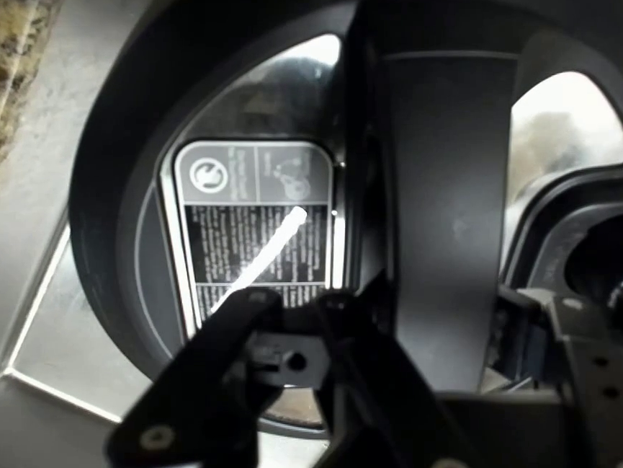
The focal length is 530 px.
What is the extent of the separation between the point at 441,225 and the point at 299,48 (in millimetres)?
61

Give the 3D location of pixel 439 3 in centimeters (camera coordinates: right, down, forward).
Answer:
(3.1, -5.7, 12.8)

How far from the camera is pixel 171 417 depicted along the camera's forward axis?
0.288 feet

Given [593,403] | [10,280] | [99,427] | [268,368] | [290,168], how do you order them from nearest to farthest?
1. [593,403]
2. [268,368]
3. [290,168]
4. [10,280]
5. [99,427]

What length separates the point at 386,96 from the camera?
12.3cm

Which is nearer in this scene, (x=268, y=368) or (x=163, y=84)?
(x=268, y=368)

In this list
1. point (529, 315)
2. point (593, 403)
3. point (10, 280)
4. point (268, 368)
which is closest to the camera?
point (593, 403)

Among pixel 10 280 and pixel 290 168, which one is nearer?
pixel 290 168

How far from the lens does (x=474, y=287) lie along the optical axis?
13.2cm

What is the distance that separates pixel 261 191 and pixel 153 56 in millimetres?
48

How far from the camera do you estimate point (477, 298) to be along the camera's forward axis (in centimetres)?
13.3

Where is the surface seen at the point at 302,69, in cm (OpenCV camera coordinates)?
(-0.2, -4.5, 14.5)

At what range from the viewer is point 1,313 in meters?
0.44

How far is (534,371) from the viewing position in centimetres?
13.7

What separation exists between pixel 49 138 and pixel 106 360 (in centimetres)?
26.0

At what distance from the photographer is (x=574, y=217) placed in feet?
0.53

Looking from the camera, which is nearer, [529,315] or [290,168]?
[529,315]

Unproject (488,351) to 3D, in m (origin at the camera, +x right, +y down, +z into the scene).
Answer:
(0.047, 0.031, 0.138)

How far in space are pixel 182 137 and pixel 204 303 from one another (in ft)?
0.19

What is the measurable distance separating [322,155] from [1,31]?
18.1 centimetres

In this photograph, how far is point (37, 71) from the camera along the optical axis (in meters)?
0.26

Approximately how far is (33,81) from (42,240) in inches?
7.82

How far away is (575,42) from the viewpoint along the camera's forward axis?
0.453 feet
